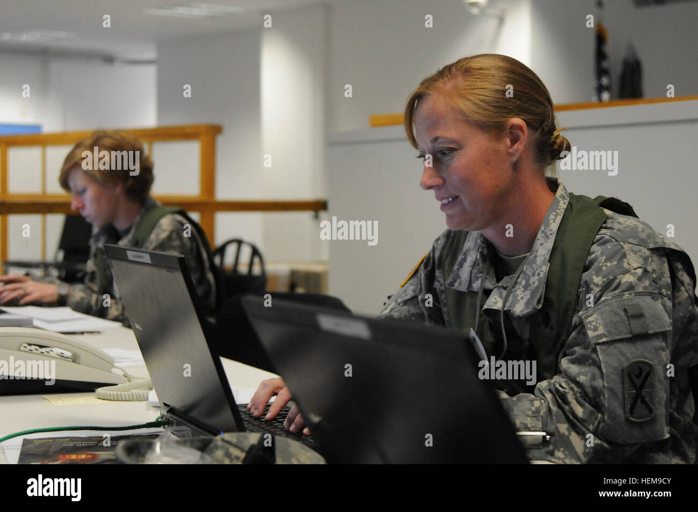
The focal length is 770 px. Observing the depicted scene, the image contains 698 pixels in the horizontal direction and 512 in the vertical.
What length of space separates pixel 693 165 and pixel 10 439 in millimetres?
1849

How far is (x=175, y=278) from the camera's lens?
3.15 ft

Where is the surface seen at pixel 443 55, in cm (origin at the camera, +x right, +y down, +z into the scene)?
(79, -167, 641)

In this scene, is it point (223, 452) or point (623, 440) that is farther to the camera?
point (623, 440)

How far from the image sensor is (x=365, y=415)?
71 centimetres

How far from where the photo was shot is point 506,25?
5.98m

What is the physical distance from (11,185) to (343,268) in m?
3.76

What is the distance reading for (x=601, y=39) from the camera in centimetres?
634

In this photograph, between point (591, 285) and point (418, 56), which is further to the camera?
point (418, 56)

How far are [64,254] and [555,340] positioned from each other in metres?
4.62

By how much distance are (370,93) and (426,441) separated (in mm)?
6518

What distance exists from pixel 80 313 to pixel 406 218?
1.34 meters

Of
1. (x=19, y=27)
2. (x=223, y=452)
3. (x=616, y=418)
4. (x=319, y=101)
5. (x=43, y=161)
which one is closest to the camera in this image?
(x=223, y=452)

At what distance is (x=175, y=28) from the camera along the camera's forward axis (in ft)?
28.9

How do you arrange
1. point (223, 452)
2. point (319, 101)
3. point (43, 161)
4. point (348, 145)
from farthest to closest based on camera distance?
point (319, 101), point (43, 161), point (348, 145), point (223, 452)

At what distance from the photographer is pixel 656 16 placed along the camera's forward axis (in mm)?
6969

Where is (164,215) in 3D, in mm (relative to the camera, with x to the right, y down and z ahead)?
(-621, -137, 2592)

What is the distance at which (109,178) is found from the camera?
103 inches

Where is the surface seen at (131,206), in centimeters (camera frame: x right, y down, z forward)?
(-76, -17, 270)

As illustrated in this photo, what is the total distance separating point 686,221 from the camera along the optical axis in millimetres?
2139

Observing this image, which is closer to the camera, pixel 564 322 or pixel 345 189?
pixel 564 322

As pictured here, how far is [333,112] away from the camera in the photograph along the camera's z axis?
290 inches

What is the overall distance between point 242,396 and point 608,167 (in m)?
1.46
